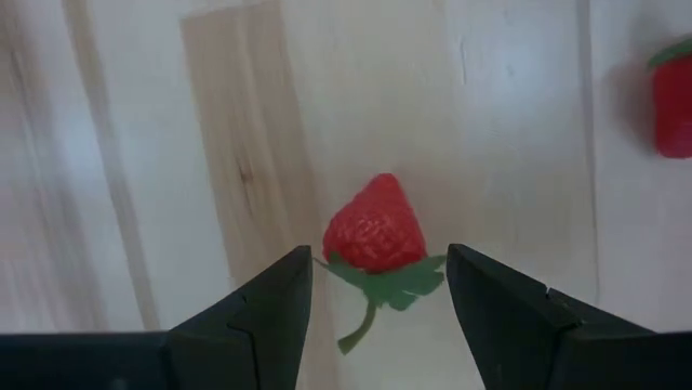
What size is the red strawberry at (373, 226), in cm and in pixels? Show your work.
True size ≈ 2.9 cm
Edge pixels: (324, 245), (413, 212)
Size in the image = √((413 - 324)² + (245 - 212)²) = 95 px
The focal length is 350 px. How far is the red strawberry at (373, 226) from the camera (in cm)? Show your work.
Depth = focal length · true size / size in the image = 350 · 2.9 / 95 = 10.7 cm
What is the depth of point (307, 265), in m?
0.09
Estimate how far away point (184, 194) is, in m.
0.13
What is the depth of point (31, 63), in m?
0.13
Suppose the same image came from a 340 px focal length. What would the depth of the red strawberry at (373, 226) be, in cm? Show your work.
Depth = focal length · true size / size in the image = 340 · 2.9 / 95 = 10.4 cm
